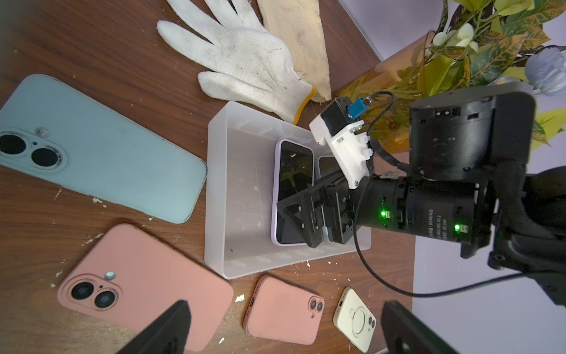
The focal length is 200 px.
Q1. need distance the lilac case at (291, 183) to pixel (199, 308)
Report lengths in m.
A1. 0.197 metres

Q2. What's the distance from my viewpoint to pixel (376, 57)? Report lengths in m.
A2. 0.546 metres

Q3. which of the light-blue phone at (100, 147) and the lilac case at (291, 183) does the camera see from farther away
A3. The lilac case

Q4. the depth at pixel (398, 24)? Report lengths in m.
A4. 0.486 metres

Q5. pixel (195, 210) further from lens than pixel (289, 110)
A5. No

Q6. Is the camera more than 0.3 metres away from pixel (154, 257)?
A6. No

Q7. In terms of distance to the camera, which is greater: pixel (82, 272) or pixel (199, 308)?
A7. Pixel (199, 308)

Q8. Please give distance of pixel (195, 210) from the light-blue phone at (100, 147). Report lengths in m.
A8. 0.103 metres

